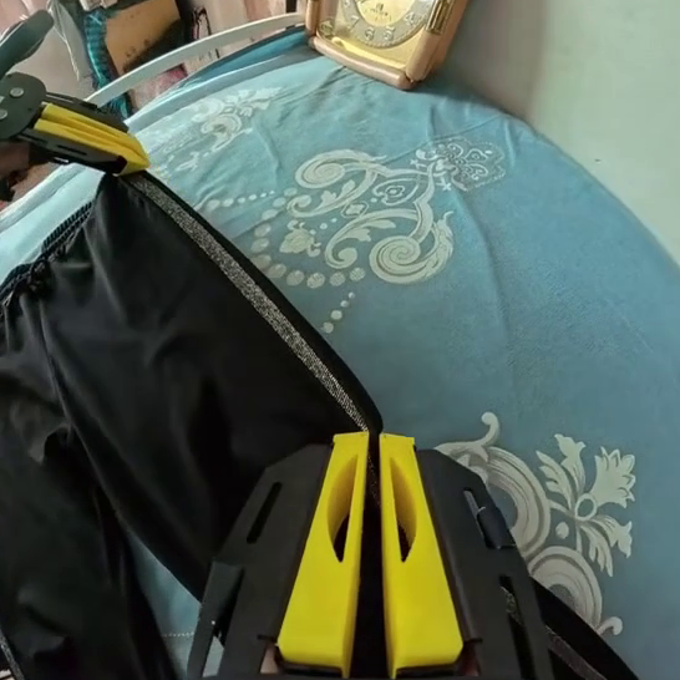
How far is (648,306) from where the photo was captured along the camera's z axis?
13.86 inches

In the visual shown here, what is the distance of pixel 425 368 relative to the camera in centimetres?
34.0

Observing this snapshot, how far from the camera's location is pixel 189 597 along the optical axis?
10.07 inches

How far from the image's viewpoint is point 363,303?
38.3cm

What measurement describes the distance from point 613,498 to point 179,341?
0.48m

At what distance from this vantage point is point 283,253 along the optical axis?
0.43 metres

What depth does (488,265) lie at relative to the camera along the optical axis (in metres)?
0.39

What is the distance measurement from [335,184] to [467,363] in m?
0.31

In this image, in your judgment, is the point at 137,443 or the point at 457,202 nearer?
the point at 137,443

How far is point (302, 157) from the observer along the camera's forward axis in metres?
0.52

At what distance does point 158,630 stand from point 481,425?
0.39m

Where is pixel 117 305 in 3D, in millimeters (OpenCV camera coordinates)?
(-277, -59, 402)

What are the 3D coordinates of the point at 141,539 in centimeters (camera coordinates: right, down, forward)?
(-20.2, 17.8, 27.2)

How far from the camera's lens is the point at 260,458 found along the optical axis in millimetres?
304

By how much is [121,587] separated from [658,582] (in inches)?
22.45

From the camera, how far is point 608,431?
0.947ft

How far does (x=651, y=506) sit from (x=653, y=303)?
265 mm

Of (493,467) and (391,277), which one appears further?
(391,277)

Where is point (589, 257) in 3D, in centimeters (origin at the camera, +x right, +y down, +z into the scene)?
(31.7, -13.0, 39.2)

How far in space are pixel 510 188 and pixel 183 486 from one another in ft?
1.80

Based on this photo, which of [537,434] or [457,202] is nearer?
[537,434]
